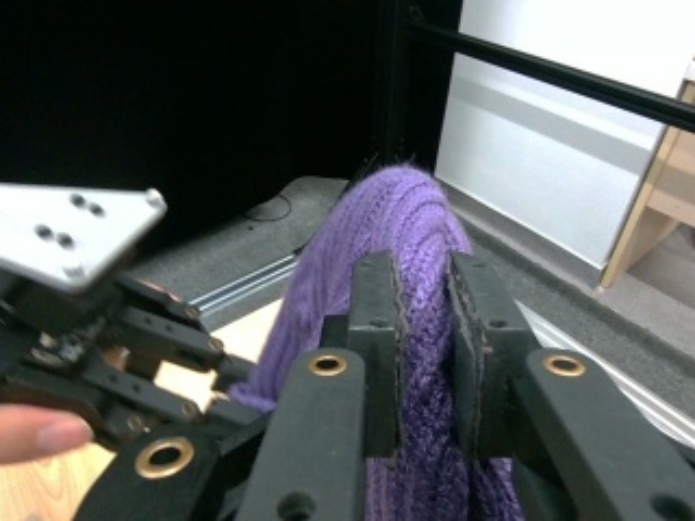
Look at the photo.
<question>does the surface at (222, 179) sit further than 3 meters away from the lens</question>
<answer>no</answer>
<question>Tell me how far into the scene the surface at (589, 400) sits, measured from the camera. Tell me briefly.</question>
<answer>0.06 meters or so.</answer>
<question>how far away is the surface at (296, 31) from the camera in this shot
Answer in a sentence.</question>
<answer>It's about 1.44 meters away.</answer>
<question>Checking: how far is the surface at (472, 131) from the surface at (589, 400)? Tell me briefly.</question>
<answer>approx 1.70 meters</answer>
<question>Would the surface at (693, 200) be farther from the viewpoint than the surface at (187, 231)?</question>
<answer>no</answer>
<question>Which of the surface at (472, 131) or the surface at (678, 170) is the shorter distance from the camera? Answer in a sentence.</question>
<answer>It looks like the surface at (678, 170) is nearer.</answer>
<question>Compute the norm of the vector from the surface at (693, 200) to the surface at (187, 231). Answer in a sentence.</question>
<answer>It comes to 1.51 meters.</answer>
